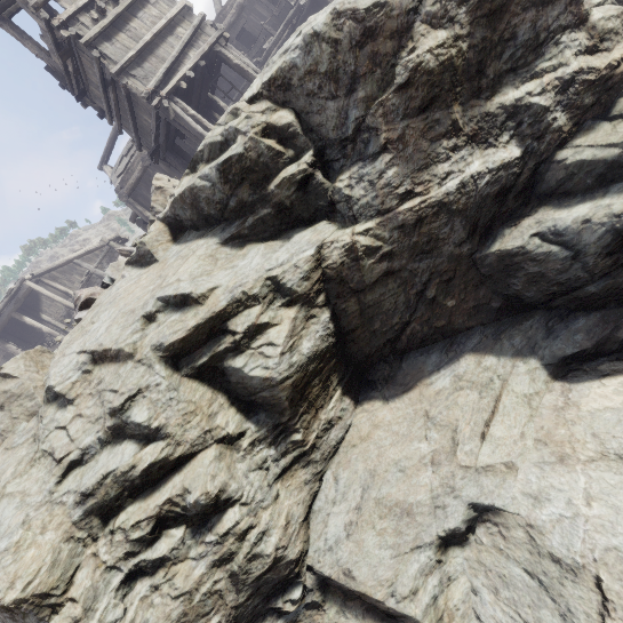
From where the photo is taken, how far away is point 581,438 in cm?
370

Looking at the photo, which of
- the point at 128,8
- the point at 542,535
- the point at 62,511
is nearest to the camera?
the point at 542,535

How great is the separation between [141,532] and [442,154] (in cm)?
554

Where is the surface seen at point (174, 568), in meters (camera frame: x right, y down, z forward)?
(-1.56, 2.95, 4.22)

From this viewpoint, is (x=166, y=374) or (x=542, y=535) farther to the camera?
(x=166, y=374)

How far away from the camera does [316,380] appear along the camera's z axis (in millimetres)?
4793

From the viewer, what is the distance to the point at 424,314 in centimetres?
510

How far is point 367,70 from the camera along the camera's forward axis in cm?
442

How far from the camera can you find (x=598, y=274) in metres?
4.12

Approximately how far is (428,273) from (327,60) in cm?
290

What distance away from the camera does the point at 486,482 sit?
3.93m

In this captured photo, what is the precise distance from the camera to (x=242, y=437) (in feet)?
15.0

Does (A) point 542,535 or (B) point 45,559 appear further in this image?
(B) point 45,559

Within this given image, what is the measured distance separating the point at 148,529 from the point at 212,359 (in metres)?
2.01

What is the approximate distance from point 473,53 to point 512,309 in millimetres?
3135

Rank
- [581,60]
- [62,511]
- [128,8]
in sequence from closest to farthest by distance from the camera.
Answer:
[581,60]
[62,511]
[128,8]

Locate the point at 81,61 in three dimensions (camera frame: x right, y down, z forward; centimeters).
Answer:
(-713, -778, 1183)

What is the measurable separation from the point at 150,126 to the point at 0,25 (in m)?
5.68

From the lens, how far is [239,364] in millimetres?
4483

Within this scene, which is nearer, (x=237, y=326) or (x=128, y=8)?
(x=237, y=326)

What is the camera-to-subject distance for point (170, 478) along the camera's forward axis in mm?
4380

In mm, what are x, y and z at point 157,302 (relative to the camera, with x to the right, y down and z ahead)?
(-1954, -112, 4749)

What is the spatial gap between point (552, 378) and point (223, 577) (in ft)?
15.0
